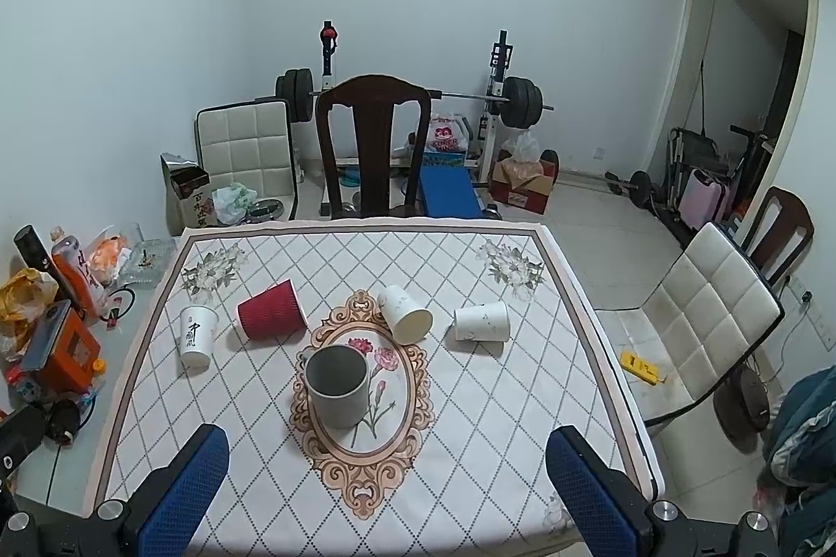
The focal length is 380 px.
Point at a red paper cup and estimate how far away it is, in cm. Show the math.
Pixel: (266, 315)
Edge pixels: (262, 292), (278, 336)
Apparent size = √((278 − 262)² + (336 − 292)²) = 47 px
True size ≈ 7.8 cm
Distance = focal length × true size ÷ apparent size = 380 × 7.8 ÷ 47 = 63.1 cm
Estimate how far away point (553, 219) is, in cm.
222.2
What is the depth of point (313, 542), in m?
0.423
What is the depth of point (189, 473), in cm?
9.0
